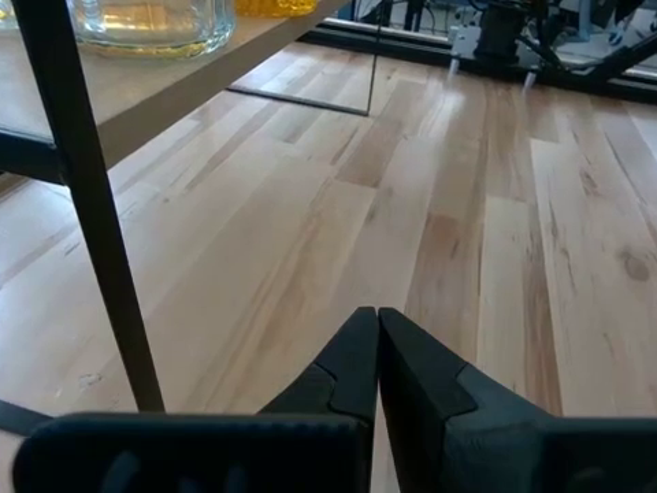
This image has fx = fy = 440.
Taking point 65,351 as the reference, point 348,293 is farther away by 4.6 cm.
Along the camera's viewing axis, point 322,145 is 42.1 cm out.
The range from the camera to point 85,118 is 9.0 cm.
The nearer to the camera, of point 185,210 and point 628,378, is point 628,378.
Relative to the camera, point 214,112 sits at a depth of 46.0 cm.
